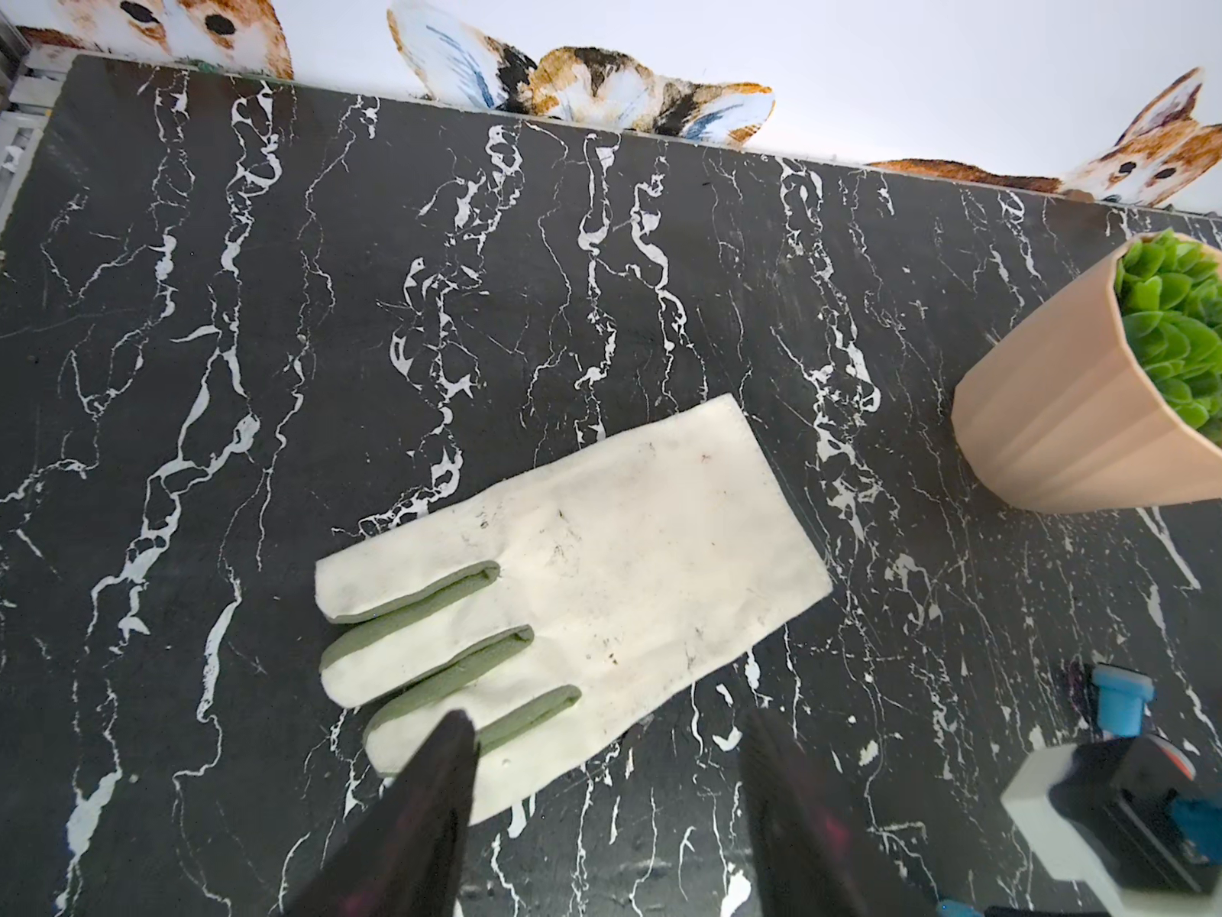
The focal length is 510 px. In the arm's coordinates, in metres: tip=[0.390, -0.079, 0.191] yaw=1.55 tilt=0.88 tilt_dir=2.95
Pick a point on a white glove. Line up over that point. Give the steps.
White glove: at (592, 584)
Going straight down, the gripper lands at: (541, 700)
Error right in the image ≈ 0.024 m
Error up in the image ≈ 0.052 m
Image right, in the arm's axes = (cos(yaw), sin(yaw)) = (cos(1.55), sin(1.55)) = (0.021, 1.000)
Image up, in the arm's axes = (-sin(yaw), cos(yaw)) = (-1.000, 0.021)
Move = error right · image right + error up · image up = 0.024 · (0.021, 1.000) + 0.052 · (-1.000, 0.021) = (-0.051, 0.025) m
Target = tip + move = (0.390, -0.079) + (-0.051, 0.025) = (0.339, -0.054) m
Length of the move = √((-0.051)² + 0.025²) = 0.057 m
Already lined up (within 0.02 m)? 0.057 ≥ 0.02, so no
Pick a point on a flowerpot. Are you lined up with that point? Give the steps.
Flowerpot: at (1070, 434)
Going straight down, the gripper lands at: (541, 700)
Error right in the image ≈ 0.274 m
Error up in the image ≈ 0.124 m
Image right, in the arm's axes = (cos(yaw), sin(yaw)) = (cos(1.55), sin(1.55)) = (0.021, 1.000)
Image up, in the arm's axes = (-sin(yaw), cos(yaw)) = (-1.000, 0.021)
Move = error right · image right + error up · image up = 0.274 · (0.021, 1.000) + 0.124 · (-1.000, 0.021) = (-0.118, 0.277) m
Target = tip + move = (0.390, -0.079) + (-0.118, 0.277) = (0.272, 0.198) m
Length of the move = √((-0.118)² + 0.277²) = 0.301 m
Lined up (within 0.02 m)? 0.301 ≥ 0.02, so no
